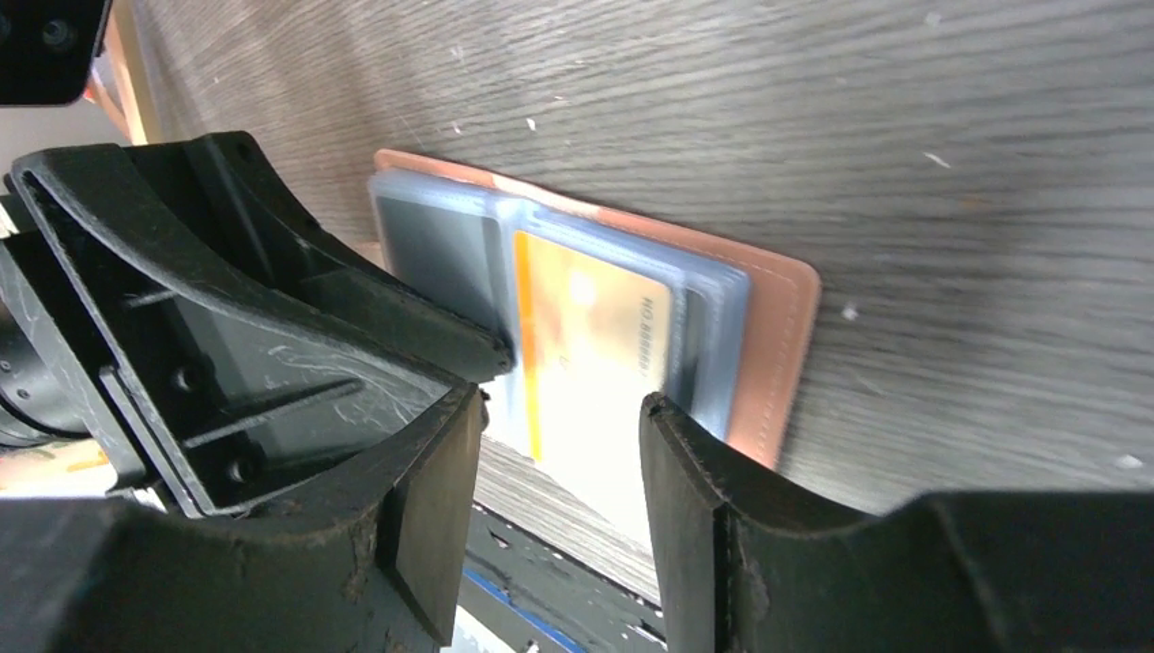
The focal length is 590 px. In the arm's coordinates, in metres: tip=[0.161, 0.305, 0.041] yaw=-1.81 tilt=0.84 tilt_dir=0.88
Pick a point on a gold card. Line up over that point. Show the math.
Gold card: pixel (595, 309)
Spot straight below the gripper: (612, 371)
Gap right in the picture: about -0.006 m
Gap up in the picture: about 0.018 m
Picture right, in the arm's axes = (cos(yaw), sin(yaw)) = (cos(-1.81), sin(-1.81)) = (-0.237, -0.972)
Picture up, in the arm's axes = (-sin(yaw), cos(yaw)) = (0.972, -0.237)
Move = gap right * picture right + gap up * picture up = -0.006 * (-0.237, -0.972) + 0.018 * (0.972, -0.237) = (0.019, 0.002) m
Target = tip + move = (0.161, 0.305) + (0.019, 0.002) = (0.180, 0.307) m
Length of the move = sqrt(0.019^2 + 0.002^2) = 0.019 m
Lined up before moving (within 0.02 m)? 0.019 < 0.02, so yes
